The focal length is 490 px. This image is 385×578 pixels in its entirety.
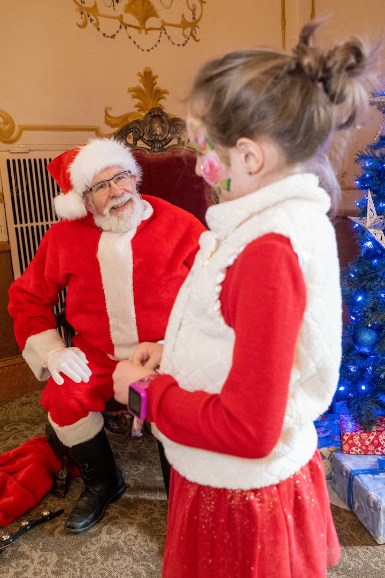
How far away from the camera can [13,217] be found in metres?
2.91

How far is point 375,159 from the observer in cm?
193

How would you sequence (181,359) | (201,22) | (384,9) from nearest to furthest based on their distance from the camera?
1. (181,359)
2. (384,9)
3. (201,22)

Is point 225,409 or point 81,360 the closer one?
point 225,409

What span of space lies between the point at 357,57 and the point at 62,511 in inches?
77.1

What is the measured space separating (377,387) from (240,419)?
5.19 feet

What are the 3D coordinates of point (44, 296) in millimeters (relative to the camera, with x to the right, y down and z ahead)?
(-638, 31, 2119)

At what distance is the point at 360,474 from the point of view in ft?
6.24

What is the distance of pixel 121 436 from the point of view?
8.71 ft

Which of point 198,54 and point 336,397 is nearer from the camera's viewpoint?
point 336,397

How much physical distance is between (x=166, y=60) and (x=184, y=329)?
9.45 feet

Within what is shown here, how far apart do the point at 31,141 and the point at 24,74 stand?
36 cm

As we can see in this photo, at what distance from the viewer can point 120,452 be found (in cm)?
248

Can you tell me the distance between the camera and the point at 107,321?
202 cm

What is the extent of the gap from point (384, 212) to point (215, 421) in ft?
5.06

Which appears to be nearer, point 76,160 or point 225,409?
point 225,409

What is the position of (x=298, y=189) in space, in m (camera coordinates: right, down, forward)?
(0.16, -0.15, 0.73)

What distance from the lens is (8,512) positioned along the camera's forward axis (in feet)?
6.42

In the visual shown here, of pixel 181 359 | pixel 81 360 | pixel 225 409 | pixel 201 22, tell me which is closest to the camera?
pixel 225 409

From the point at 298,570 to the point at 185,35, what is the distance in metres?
3.27

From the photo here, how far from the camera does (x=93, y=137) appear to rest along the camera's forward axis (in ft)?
10.1

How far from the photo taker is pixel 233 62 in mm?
708

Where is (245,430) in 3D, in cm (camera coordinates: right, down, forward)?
(7, 19, 65)
